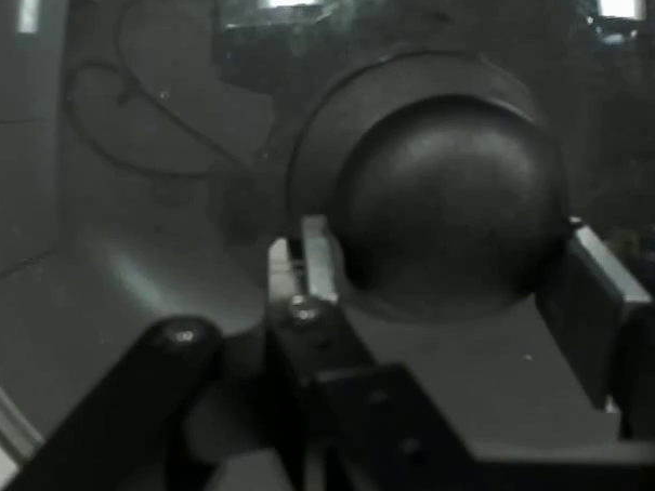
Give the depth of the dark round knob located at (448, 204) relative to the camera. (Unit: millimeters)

155 millimeters.

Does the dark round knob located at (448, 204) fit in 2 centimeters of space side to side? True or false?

False.

